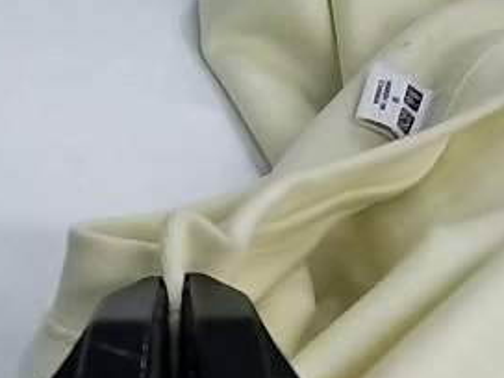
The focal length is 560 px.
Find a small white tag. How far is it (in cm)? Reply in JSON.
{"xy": [393, 102], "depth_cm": 14.1}
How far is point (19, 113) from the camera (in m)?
0.141
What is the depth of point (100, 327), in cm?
7.6
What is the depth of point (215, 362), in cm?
6.8
